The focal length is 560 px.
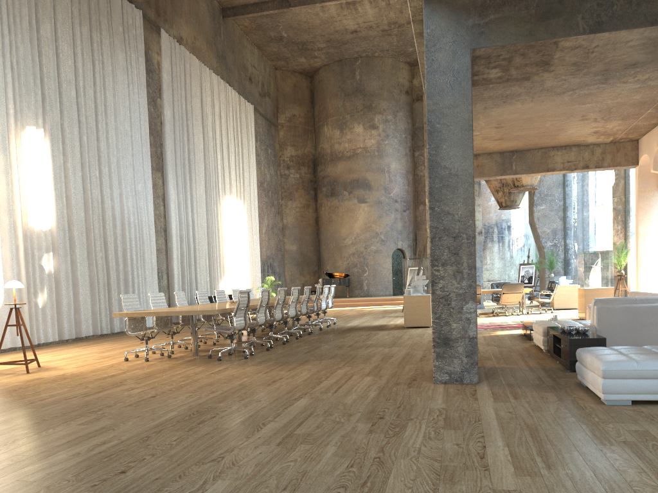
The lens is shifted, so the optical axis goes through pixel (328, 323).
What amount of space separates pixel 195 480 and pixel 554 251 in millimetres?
17803

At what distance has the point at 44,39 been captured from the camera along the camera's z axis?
38.4 feet

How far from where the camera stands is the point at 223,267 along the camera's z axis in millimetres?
20351

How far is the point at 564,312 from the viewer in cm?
1547

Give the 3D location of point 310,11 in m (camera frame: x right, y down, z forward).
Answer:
(-0.71, -12.02, 21.77)

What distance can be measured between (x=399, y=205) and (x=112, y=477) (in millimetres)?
25268

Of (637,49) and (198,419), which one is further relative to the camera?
(637,49)

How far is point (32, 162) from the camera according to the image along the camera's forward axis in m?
11.3

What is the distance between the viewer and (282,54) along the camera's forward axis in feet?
84.3

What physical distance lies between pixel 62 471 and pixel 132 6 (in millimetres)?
15258

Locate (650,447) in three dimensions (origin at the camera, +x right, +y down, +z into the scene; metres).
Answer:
(1.94, 0.75, 3.40)

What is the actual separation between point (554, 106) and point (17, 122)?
9.91m

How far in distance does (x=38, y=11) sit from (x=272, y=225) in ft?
50.2

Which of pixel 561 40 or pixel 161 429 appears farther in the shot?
pixel 561 40

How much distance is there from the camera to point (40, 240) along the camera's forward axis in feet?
37.6

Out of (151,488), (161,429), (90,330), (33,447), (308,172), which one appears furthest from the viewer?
(308,172)

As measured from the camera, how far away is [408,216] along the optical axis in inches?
1087

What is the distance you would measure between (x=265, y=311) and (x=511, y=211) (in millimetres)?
19293

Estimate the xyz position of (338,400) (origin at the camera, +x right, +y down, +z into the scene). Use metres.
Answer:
(0.09, 0.71, 5.14)

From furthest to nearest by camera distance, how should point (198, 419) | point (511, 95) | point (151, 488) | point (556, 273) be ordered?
point (556, 273) → point (511, 95) → point (198, 419) → point (151, 488)

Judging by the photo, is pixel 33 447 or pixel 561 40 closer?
pixel 33 447

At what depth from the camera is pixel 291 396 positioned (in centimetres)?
541

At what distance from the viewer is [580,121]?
10.4 m
